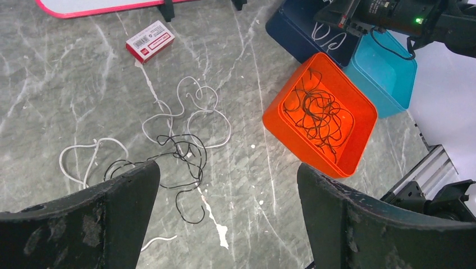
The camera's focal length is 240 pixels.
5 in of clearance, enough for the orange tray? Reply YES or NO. NO.
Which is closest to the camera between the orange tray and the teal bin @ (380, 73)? The orange tray.
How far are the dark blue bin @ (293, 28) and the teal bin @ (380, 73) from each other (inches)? 12.7 in.
